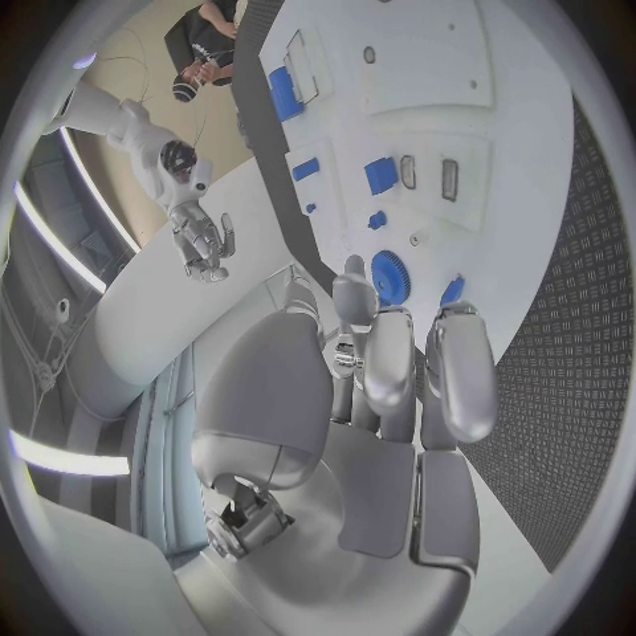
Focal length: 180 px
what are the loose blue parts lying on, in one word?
table

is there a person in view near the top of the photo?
yes, there is

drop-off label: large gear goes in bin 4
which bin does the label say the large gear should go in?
the large gear should go in bin 4.

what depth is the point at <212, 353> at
56.2 inches

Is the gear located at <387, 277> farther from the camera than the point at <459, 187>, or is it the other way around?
the gear located at <387, 277>

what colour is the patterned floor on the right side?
dark grey

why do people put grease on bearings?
grease cuts down friction and wear so the bearing turns smoothly and lasts longer.

